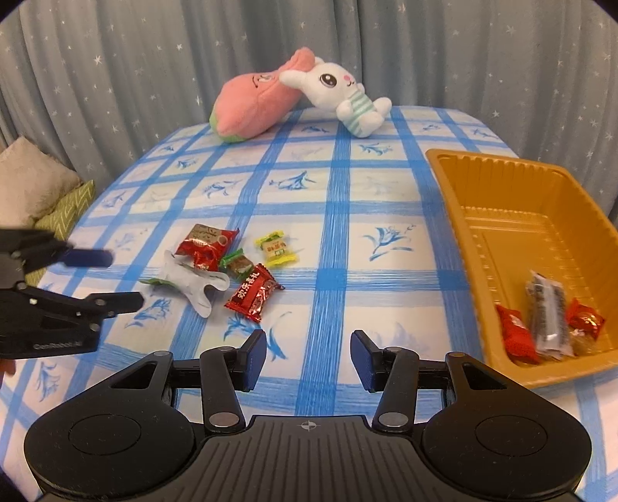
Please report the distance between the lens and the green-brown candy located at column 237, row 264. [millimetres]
275 mm.
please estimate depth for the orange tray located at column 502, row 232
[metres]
0.277 m.
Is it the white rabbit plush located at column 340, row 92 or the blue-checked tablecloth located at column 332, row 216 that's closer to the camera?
The blue-checked tablecloth.
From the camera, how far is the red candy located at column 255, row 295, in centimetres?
24.4 cm.
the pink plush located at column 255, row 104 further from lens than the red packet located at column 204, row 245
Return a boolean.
True
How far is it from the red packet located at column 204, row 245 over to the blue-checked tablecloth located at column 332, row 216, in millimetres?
145 mm.
